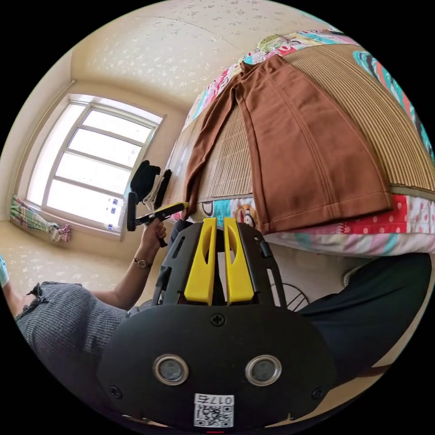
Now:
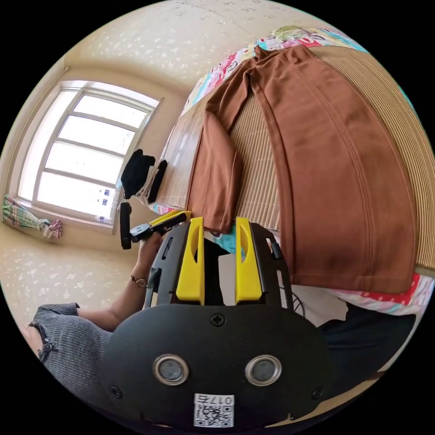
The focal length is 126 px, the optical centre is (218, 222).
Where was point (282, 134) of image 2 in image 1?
[254, 129]
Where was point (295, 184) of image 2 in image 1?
[262, 159]
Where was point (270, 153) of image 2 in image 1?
[247, 145]
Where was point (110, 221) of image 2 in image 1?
[118, 229]
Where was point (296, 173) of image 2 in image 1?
[263, 152]
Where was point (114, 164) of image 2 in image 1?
[122, 176]
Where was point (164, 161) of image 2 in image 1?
[169, 170]
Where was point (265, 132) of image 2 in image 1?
[244, 132]
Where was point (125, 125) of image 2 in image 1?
[132, 140]
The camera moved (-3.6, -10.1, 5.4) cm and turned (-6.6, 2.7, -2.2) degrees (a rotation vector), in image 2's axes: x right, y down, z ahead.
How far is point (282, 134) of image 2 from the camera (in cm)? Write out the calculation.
Match in image 1: (254, 129)
Lens distortion: too large to triangulate
Depth by eye ≈ 21.4 cm
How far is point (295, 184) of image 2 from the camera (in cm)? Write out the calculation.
Match in image 1: (262, 159)
Lens distortion: too large to triangulate
Depth by eye ≈ 18.4 cm
